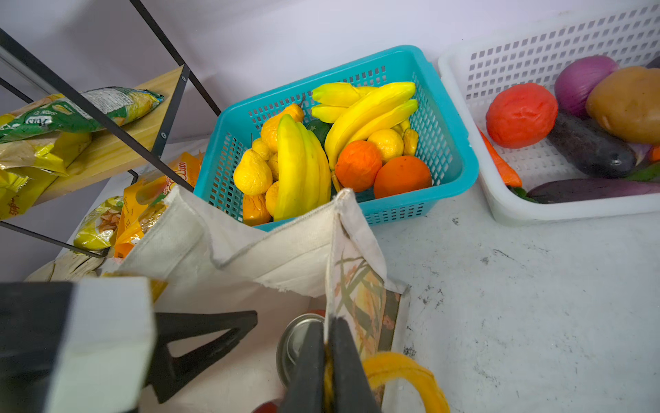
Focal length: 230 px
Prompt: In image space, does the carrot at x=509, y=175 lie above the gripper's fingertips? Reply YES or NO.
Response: YES

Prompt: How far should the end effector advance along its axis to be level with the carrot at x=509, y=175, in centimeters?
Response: About 19.9 cm

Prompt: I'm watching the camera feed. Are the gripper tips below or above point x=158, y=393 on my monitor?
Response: Above

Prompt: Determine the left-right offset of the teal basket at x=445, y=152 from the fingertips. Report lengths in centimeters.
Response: Right by 14.2 cm

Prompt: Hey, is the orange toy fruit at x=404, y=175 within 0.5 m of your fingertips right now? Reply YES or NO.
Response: YES

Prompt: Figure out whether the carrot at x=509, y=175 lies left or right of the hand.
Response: Right

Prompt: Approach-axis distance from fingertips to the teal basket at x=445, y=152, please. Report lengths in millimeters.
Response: About 200 mm

